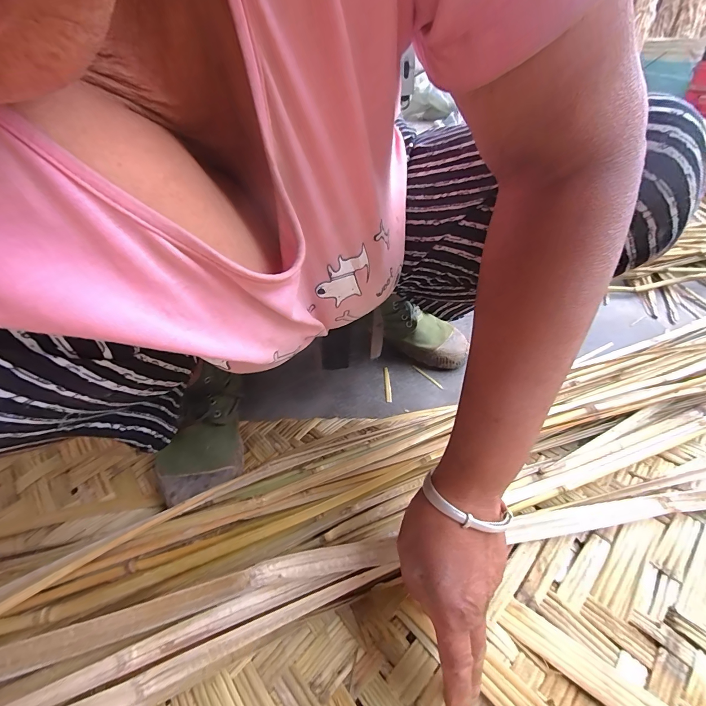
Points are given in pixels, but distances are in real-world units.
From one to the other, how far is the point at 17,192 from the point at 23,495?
46.1cm

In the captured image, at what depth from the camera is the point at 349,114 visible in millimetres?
159

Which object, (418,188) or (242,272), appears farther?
(418,188)

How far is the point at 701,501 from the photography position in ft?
1.098

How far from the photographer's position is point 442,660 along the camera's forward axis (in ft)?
0.749

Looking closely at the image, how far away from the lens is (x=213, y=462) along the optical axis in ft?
1.248

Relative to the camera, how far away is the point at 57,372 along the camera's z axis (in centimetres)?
14.2

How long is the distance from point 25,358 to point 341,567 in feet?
0.838

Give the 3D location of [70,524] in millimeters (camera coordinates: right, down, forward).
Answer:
(-305, 186, 371)

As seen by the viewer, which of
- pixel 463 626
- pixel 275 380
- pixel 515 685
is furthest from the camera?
pixel 275 380

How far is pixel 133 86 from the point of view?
13.9cm

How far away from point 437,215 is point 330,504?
11.00 inches

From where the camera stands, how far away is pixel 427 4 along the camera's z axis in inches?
5.62

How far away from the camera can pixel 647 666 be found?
10.48 inches

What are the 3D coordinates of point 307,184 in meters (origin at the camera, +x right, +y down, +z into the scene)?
(-0.024, -0.088, 0.178)

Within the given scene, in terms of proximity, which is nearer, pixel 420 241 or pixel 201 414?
pixel 420 241

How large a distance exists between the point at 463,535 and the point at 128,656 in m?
0.262

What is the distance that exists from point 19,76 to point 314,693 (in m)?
0.378

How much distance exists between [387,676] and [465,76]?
39.8 cm

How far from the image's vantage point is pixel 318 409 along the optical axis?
1.594 ft

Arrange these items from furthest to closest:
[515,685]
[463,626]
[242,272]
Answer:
[515,685] → [463,626] → [242,272]

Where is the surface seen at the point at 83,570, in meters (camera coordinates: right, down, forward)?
(-0.222, 0.179, 0.282)

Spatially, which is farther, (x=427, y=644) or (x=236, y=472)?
(x=236, y=472)
